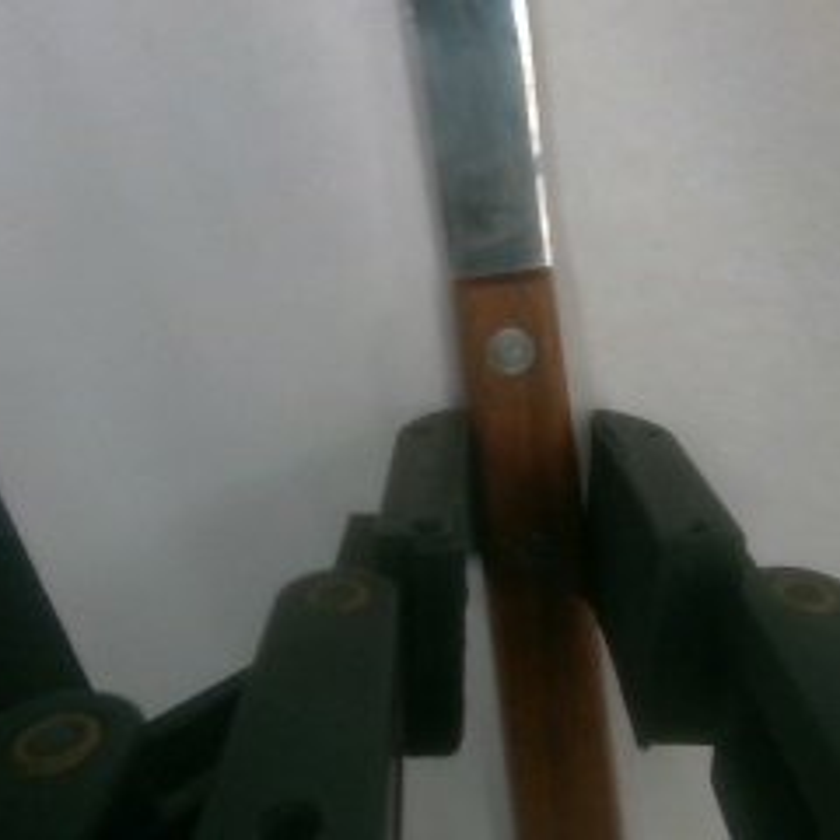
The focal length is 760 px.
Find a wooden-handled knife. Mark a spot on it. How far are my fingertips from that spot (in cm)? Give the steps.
Where the fingertips would meet: at (521, 464), depth ≈ 11.2 cm
Wooden-handled knife: at (502, 194), depth ≈ 10.1 cm
Forward = object depth − fingertip depth = 10.1 − 11.2 = -1.1 cm
Right of the fingertips ≈ -0.3 cm
Down from the fingertips ≈ -3.6 cm
Distance = √(forward² + right² + down²) = √((-1.1)² + (-0.3)² + (-3.6)²) = 3.8 cm
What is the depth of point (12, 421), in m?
0.111
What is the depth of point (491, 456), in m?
0.089
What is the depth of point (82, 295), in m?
0.107
